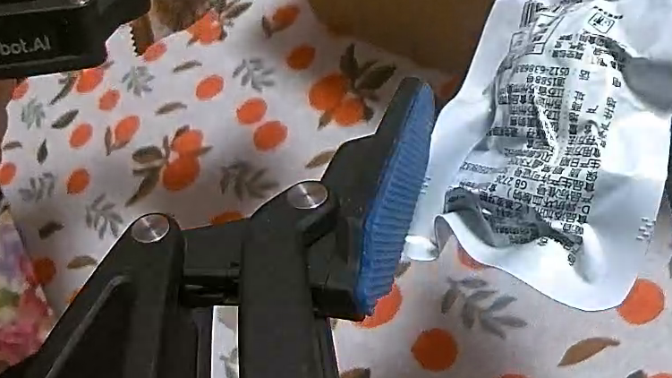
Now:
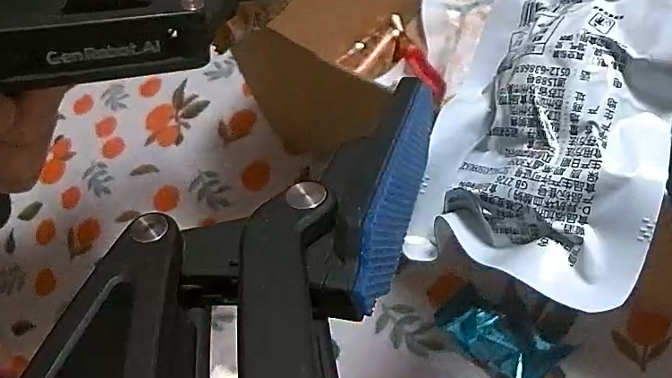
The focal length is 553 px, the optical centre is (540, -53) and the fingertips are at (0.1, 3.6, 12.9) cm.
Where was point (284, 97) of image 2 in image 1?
out of view
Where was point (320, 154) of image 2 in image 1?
[364, 38]
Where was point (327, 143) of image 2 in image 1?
[374, 23]
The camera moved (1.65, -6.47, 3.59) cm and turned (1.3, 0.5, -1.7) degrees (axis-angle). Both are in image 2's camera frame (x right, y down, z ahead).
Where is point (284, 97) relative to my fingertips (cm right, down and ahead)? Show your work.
In image 1: out of view, so can't triangulate
Depth ≈ 25.5 cm
Right of the camera ≈ -13.1 cm
Down from the camera ≈ 7.7 cm
Offset = (right, down, depth) - fingertips = (-13.1, 7.7, 25.5) - (0.1, 3.6, 12.9) = (-13.2, 4.1, 12.6) cm
Would the fingertips close on that exact spot? no
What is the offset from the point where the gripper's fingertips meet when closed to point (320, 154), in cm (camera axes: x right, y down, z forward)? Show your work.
In image 1: (364, 38)
Lens distortion: too large to triangulate
Depth ≈ 28.5 cm
Right of the camera ≈ -12.7 cm
Down from the camera ≈ 11.9 cm
Offset = (right, down, depth) - fingertips = (-12.7, 11.9, 28.5) - (0.1, 3.6, 12.9) = (-12.8, 8.3, 15.6) cm
Would the fingertips close on that exact spot? no
